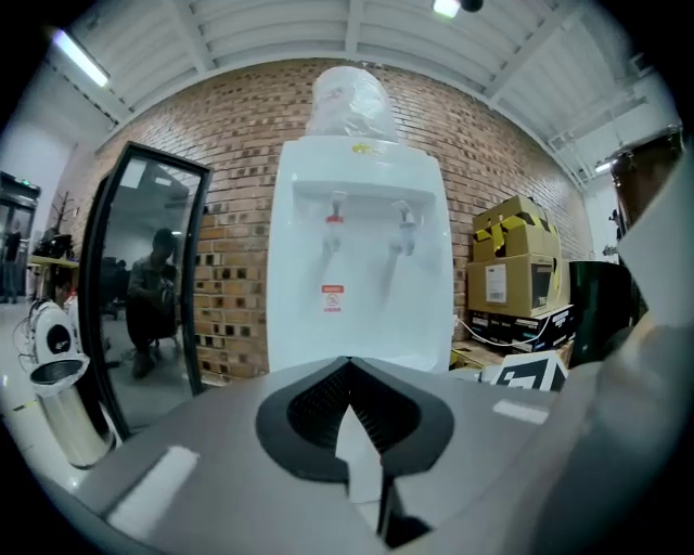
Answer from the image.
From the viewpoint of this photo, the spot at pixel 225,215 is 0.608 m away.
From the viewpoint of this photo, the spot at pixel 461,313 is 0.697 m away.
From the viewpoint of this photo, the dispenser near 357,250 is 0.262 m away.
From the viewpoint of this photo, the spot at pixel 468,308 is 0.677 m away.
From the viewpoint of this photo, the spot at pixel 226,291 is 0.596 m away.
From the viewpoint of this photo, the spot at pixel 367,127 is 0.287 m away.
